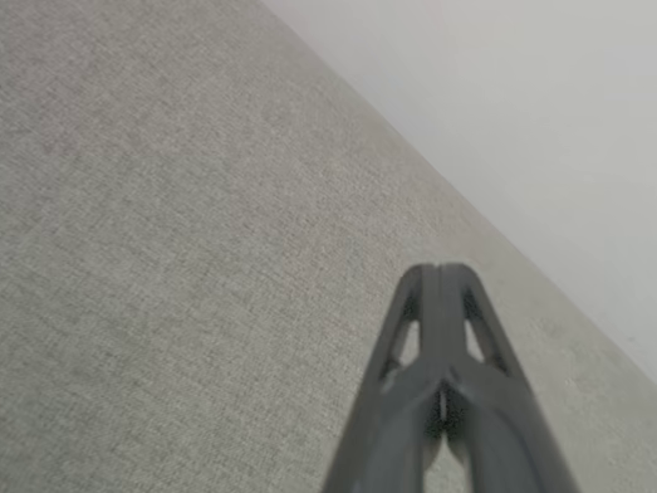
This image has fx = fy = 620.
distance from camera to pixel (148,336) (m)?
0.202 m
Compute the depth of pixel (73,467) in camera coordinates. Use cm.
17.3 cm
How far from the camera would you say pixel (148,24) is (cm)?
28.4 cm
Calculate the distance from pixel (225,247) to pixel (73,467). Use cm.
9.1 cm
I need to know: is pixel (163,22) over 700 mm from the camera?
no
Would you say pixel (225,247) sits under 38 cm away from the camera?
yes
